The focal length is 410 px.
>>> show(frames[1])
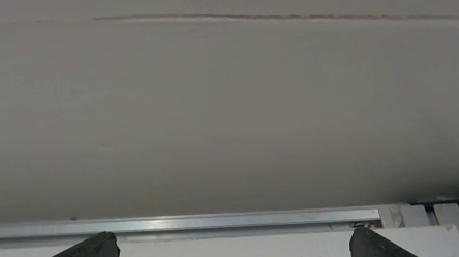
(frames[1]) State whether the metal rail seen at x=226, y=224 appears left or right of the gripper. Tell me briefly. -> It's left for the metal rail seen at x=226, y=224.
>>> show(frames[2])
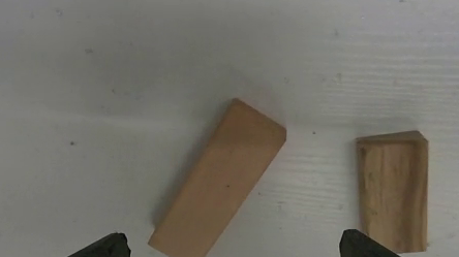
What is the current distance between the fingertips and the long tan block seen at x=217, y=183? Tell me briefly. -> The fingertips are 52 millimeters from the long tan block seen at x=217, y=183.
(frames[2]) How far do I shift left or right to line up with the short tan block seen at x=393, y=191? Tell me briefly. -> 72 millimeters to the right.
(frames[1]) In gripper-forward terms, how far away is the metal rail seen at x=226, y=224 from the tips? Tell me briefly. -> Around 107 millimeters to go.
